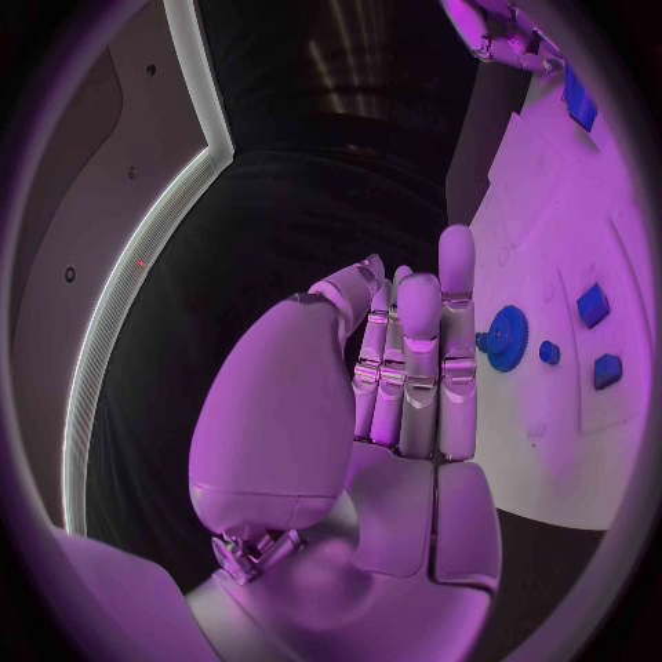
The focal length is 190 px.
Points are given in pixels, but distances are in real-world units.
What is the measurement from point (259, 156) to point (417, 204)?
999 mm

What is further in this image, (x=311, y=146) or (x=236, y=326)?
(x=311, y=146)

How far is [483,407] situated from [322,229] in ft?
2.454

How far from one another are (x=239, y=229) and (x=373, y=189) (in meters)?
0.665

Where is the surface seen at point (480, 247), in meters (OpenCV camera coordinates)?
(0.256, -0.119, 0.261)

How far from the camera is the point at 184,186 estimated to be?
780 mm

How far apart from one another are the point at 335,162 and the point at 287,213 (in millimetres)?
412

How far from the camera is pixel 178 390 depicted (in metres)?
0.563

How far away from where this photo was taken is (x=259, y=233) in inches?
29.94

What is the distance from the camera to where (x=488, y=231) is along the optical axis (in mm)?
235

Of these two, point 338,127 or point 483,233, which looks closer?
point 483,233

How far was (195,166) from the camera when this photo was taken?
0.795 meters

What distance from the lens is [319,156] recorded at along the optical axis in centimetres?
93.1

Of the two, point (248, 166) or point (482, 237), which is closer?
point (482, 237)

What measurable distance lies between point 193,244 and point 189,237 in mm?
75

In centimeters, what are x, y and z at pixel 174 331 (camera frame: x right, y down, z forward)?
(-68.0, -0.2, 63.3)

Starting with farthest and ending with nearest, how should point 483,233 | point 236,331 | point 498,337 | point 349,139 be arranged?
point 349,139 > point 236,331 > point 483,233 > point 498,337

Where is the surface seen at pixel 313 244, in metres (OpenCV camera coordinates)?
(-0.084, -0.283, 0.730)

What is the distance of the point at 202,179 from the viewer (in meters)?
0.870

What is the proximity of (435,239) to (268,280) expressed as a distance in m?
0.729

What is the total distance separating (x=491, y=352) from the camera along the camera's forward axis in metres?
0.174

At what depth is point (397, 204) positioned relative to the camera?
0.795m

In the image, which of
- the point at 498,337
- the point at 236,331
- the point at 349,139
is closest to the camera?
the point at 498,337
